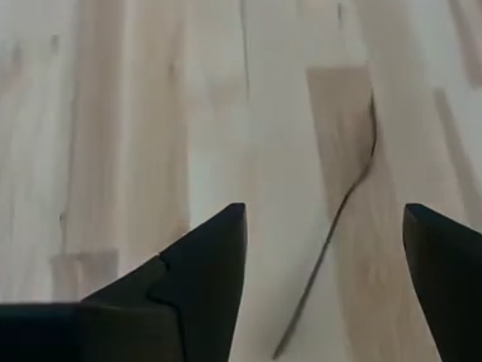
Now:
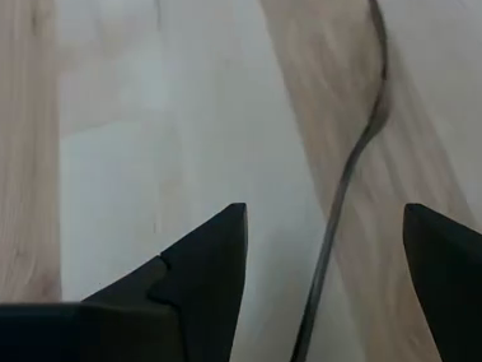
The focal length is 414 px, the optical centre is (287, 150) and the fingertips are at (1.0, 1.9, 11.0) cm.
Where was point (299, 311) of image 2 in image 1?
[301, 290]
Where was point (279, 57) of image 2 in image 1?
[315, 124]
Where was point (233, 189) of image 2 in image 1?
[282, 200]
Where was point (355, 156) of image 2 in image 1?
[349, 192]
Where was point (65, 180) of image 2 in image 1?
[191, 178]
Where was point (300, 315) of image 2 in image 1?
[301, 293]
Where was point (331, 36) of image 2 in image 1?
[346, 118]
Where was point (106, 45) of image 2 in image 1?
[215, 98]
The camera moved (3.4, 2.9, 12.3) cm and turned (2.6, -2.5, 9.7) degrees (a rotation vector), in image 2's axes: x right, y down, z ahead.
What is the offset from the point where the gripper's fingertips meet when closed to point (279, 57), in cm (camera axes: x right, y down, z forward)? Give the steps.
In image 1: (315, 124)
Lens distortion: small
Corrected for the turn = (315, 124) rotated by (-2.6, 2.5, -9.7) degrees = (330, 137)
Shift in y = 137 − 57 = 80 px
Pixels from centre = 137 − 150 = -13 px
Depth = (focal length × move down − pixels from centre × move ahead) / shift = (414 × 2.9 − (-13) × 12.3) / 80 = (1200.6 − (-159.9)) / 80 = 1360.5 / 80 = 17.0 cm
Right of the camera = (x − centre x) × depth / focal length = (279 − 287) × 17.0 / 414 = -0.3 cm
Down from the camera = (y − centre y) × depth / focal length = (57 − 150) × 17.0 / 414 = -3.8 cm
From the fingertips = (right, down, depth) − fingertips = (-0.3, -3.8, 17.0) − (1.0, 1.9, 11.0) = (-1.3, -5.7, 6.0) cm
Is that point where the fingertips would close? no
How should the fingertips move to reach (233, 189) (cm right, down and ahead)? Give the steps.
In image 1: (282, 200)
Lens distortion: small
Corrected for the turn = (282, 200) rotated by (-2.6, 2.5, -9.7) degrees = (310, 218)
Shift in x = 310 − 233 = 77 px
Pixels from centre = 310 − 287 = 23 px
Depth = (focal length × move right − pixels from centre × move ahead) / shift = (414 × 3.4 − 23 × 12.3) / 77 = (1407.6 − 282.9) / 77 = 1124.7 / 77 = 14.6 cm
Right of the camera = (x − centre x) × depth / focal length = (233 − 287) × 14.6 / 414 = -1.9 cm
Down from the camera = (y − centre y) × depth / focal length = (189 − 150) × 14.6 / 414 = 1.4 cm
From the fingertips = (right, down, depth) − fingertips = (-1.9, 1.4, 14.6) − (1.0, 1.9, 11.0) = (-2.9, -0.5, 3.6) cm
Is that point where the fingertips would close? no
